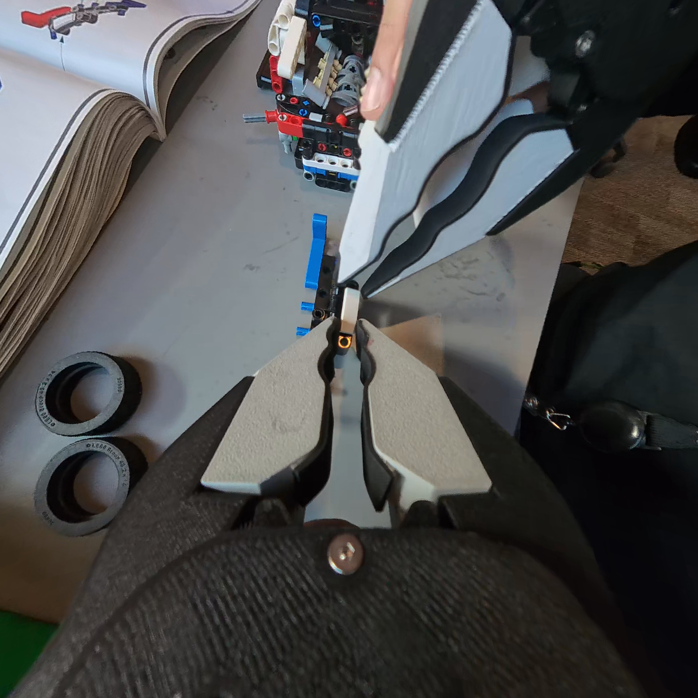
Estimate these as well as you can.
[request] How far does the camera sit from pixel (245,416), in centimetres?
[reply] roughly 8.1 centimetres
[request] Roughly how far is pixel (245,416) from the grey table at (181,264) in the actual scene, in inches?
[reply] roughly 5.7 inches
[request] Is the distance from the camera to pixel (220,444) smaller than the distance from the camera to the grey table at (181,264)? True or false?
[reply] true
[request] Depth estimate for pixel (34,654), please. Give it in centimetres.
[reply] roughly 11.5 centimetres
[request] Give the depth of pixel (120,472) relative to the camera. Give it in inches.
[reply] roughly 5.5 inches
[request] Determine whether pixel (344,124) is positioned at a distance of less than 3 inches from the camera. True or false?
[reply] false
